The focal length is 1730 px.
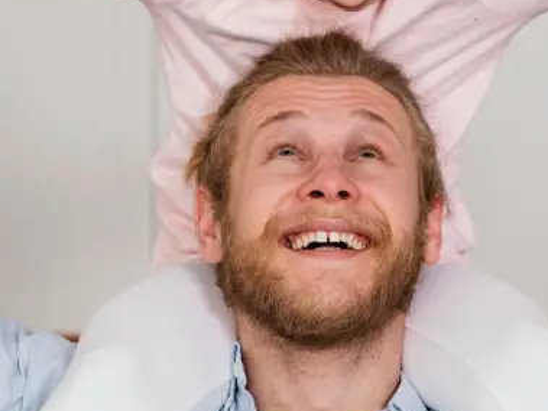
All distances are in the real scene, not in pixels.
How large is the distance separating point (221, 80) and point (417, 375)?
400 millimetres

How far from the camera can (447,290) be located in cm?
158

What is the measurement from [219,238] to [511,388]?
0.37 m

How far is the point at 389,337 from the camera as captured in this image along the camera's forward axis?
1583mm

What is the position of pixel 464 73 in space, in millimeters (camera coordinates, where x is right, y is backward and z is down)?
(198, -1783, -137)

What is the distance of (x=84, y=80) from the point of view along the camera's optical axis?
2856mm

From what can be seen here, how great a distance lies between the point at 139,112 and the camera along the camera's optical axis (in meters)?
2.86

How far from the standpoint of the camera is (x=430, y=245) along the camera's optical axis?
1.67 meters

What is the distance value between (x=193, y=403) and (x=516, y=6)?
1.71 ft

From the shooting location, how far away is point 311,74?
5.41ft

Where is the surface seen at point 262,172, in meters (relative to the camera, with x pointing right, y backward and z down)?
(-0.01, -1.59, -0.03)

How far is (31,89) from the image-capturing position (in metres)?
2.86

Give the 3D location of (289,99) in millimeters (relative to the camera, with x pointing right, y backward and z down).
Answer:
(15, -1622, -100)

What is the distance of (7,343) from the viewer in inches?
60.5

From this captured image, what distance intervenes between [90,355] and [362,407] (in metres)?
0.29

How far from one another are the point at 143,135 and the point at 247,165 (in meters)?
1.28

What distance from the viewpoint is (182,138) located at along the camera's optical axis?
1821 mm

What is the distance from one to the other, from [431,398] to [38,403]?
0.35 m
